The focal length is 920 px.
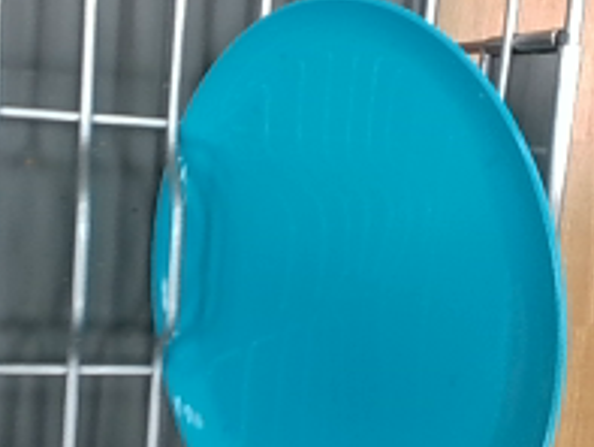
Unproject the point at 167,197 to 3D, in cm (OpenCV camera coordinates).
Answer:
(-4.7, -0.9, 33.1)

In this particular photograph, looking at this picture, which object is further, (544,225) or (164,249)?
(164,249)

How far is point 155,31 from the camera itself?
1.109 ft

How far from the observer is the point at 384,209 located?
0.870ft

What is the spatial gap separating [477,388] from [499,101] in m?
0.074

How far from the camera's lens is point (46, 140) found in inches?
13.16

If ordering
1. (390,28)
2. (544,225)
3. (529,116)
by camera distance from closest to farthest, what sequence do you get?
1. (544,225)
2. (390,28)
3. (529,116)

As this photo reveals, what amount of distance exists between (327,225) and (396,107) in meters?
0.045

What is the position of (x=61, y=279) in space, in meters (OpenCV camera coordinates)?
(-0.088, 0.021, 0.343)

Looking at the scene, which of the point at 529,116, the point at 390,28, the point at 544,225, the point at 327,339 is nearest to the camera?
the point at 544,225

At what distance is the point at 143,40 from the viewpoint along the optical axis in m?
0.338

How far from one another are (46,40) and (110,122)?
0.037 meters

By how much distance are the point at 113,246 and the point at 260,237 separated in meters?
0.071

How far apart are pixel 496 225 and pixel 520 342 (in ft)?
0.098

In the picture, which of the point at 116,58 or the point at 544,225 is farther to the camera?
the point at 116,58

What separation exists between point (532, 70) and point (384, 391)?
0.404ft

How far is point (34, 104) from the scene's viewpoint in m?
0.331

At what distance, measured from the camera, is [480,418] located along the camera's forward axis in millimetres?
240

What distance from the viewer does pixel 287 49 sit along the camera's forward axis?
0.925 ft

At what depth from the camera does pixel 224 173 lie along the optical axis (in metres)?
0.314

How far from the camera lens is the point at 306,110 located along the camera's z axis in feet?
0.930

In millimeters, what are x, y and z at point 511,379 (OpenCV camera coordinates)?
(53, 39, 233)
